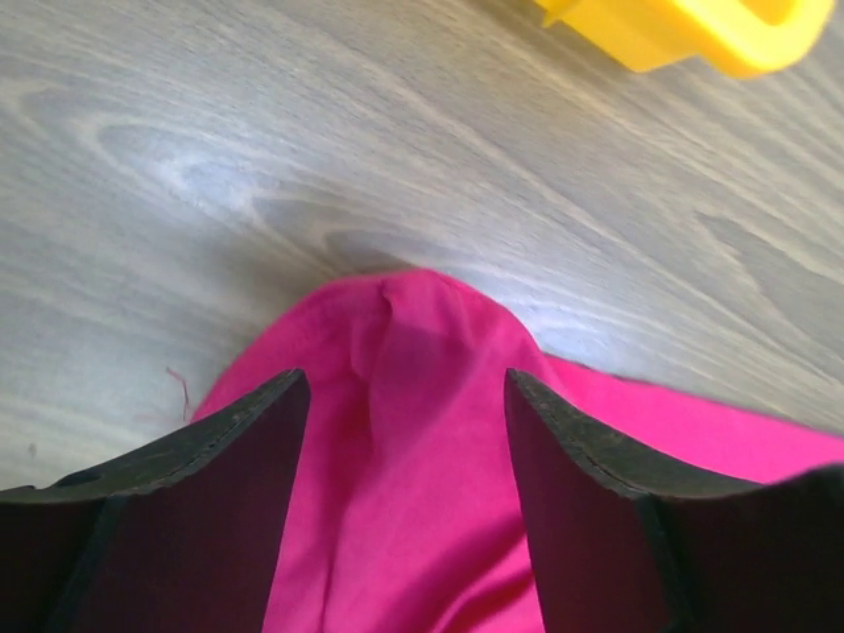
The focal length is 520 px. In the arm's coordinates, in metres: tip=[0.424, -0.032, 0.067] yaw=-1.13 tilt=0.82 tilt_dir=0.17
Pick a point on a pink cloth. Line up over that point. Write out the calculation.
Pink cloth: pixel (402, 541)
Going straight down, the gripper lands at: (380, 357)
Gap right in the image ≈ 0.009 m
Gap up in the image ≈ -0.075 m
Image right, in the arm's axes = (cos(yaw), sin(yaw)) = (cos(-1.13), sin(-1.13)) = (0.427, -0.904)
Image up, in the arm's axes = (-sin(yaw), cos(yaw)) = (0.904, 0.427)
Move = gap right × image right + gap up × image up = 0.009 × (0.427, -0.904) + (-0.075) × (0.904, 0.427) = (-0.064, -0.040) m
Target = tip + move = (0.424, -0.032) + (-0.064, -0.040) = (0.360, -0.072) m
Distance to move = √((-0.064)² + (-0.040)²) = 0.075 m
Lined up already (within 0.02 m)? 0.075 ≥ 0.02, so no
